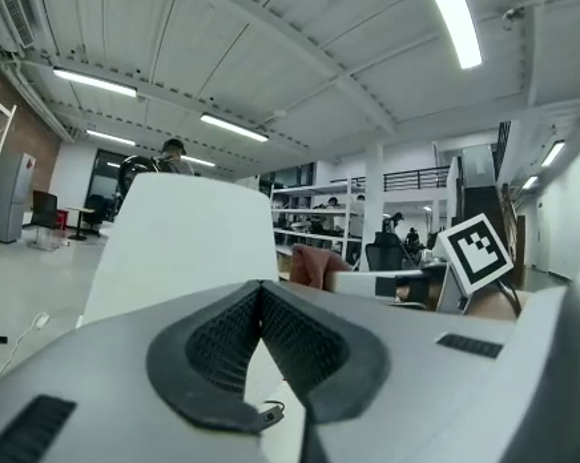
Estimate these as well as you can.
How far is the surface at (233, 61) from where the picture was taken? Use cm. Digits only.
174.4

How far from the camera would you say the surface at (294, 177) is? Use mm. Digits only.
6279

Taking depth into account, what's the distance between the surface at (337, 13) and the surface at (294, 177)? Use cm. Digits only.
519.0

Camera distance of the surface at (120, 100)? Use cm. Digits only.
233.0

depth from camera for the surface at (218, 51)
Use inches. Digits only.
61.6

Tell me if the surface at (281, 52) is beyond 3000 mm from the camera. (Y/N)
N

